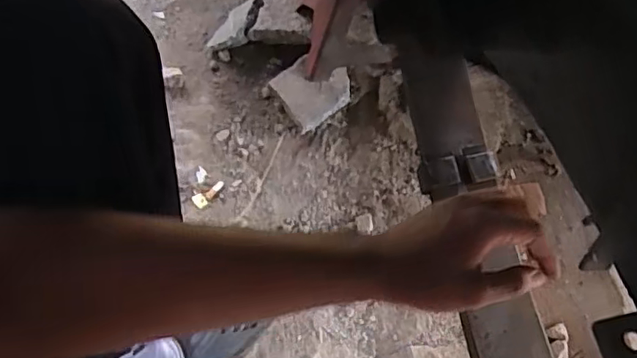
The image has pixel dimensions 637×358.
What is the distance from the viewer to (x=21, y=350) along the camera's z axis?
358 millimetres

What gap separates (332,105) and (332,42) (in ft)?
0.306

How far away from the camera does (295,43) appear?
36.53 inches

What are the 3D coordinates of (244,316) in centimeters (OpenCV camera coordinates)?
(-4.7, 9.0, 40.4)

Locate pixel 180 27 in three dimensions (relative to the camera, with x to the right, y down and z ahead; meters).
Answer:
(-0.227, -0.255, 1.000)

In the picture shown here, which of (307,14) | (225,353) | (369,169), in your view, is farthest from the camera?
(307,14)

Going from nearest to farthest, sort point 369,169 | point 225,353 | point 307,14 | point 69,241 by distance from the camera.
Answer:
1. point 69,241
2. point 225,353
3. point 369,169
4. point 307,14

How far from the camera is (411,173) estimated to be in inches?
32.09

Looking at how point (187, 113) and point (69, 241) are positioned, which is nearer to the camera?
point (69, 241)

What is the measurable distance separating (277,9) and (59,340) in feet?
2.294

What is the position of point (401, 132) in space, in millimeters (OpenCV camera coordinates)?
(123, -68, 843)

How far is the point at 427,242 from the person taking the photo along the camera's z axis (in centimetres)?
40.5

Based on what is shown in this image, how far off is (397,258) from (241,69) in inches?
24.28

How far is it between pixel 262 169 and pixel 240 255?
47.8cm

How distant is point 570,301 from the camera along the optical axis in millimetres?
746

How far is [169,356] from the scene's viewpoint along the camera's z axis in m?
0.632

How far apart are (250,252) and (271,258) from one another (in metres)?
0.014

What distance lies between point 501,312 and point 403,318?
249 mm

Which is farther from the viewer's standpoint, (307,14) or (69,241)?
(307,14)

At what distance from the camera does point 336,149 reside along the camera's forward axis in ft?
2.843

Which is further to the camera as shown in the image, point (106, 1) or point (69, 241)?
point (106, 1)

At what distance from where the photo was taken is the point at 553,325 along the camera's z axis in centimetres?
71.7

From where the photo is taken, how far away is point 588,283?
745 mm
